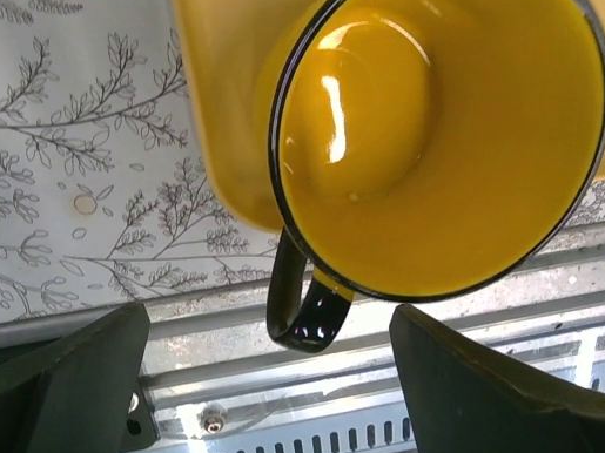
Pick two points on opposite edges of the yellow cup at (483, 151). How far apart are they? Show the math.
Real size ≈ 8.6 cm
Endpoints: (269, 165), (604, 144)
Size in the image = √((604 - 269)² + (165 - 144)²) = 336 px
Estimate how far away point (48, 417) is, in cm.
8.7
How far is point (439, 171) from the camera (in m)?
0.174
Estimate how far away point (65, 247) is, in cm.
19.9
